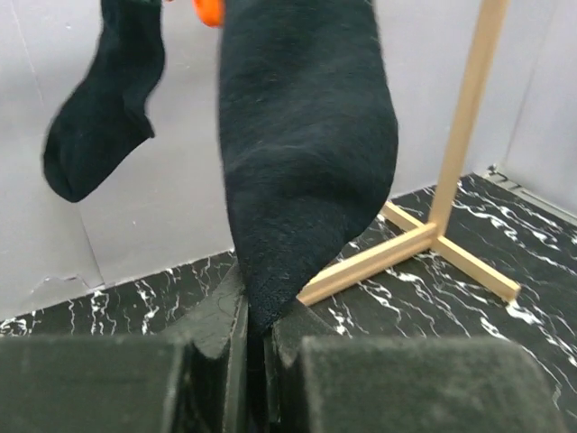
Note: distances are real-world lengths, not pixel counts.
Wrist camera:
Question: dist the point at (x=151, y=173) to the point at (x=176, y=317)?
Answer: distance from the point at (x=151, y=173) to the point at (x=176, y=317) is roughly 19.3 centimeters

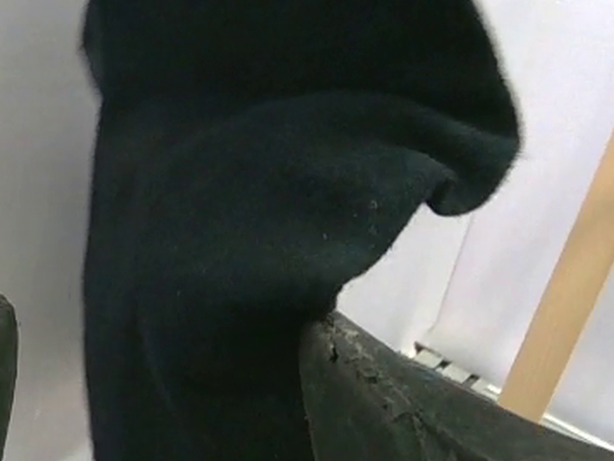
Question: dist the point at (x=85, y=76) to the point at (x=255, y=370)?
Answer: distance from the point at (x=85, y=76) to the point at (x=255, y=370) is roughly 16.7 centimeters

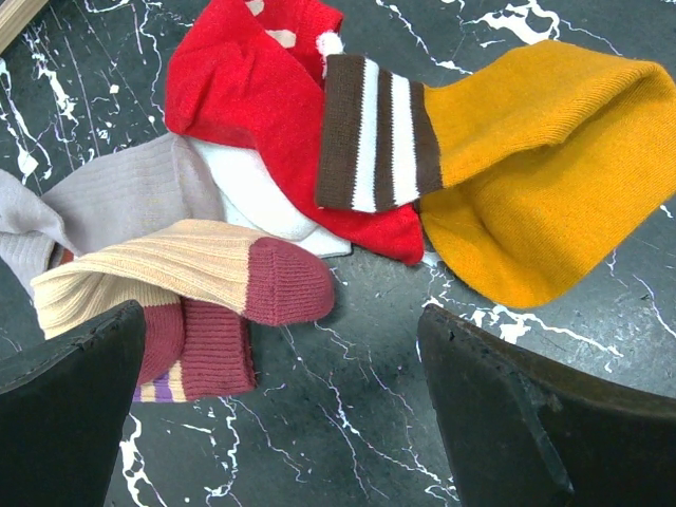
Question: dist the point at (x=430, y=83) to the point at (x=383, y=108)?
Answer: distance from the point at (x=430, y=83) to the point at (x=383, y=108) is roughly 4.5 centimeters

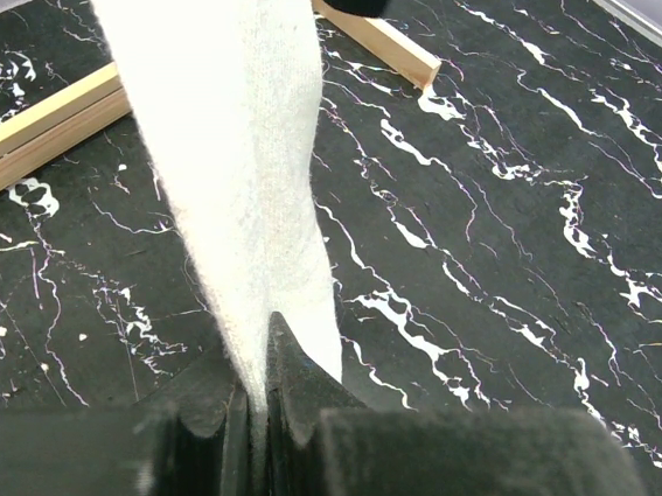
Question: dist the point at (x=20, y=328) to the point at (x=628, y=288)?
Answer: distance from the point at (x=20, y=328) to the point at (x=628, y=288) is roughly 40.6 centimeters

